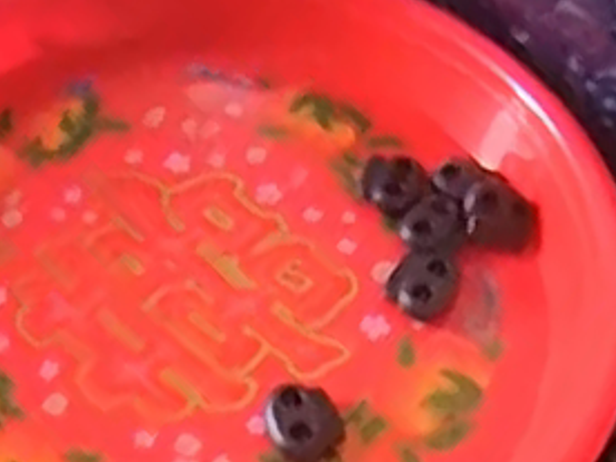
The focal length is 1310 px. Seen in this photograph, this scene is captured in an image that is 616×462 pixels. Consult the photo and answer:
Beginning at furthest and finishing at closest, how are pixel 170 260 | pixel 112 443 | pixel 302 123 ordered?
pixel 302 123 > pixel 170 260 > pixel 112 443

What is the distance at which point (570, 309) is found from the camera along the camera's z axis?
0.35m

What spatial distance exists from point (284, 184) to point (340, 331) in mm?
55

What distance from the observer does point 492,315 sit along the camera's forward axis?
36.0cm

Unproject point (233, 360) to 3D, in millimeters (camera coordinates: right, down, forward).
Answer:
(-20, 34, 345)

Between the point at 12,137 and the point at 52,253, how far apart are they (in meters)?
0.04

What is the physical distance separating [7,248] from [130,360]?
2.10 inches

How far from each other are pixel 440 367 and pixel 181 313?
7.1 centimetres

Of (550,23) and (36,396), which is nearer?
(36,396)

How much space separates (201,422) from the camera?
332 millimetres

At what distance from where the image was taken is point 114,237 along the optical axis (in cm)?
36.9

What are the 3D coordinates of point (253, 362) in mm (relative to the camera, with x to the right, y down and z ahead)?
(-14, 35, 345)

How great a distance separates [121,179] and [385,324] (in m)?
0.09

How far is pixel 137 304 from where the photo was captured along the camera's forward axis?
1.167ft

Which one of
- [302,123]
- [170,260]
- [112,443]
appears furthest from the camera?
[302,123]

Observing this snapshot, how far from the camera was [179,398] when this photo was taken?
33.6 centimetres

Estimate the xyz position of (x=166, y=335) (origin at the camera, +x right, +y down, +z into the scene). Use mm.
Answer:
(-38, 28, 349)

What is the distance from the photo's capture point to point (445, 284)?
1.181 feet

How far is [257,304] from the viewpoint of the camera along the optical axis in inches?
14.08

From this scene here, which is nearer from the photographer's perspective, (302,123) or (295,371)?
(295,371)

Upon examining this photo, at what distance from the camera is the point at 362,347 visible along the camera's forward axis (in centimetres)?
34.9

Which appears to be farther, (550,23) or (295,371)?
(550,23)

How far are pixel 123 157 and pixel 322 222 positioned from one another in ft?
0.20
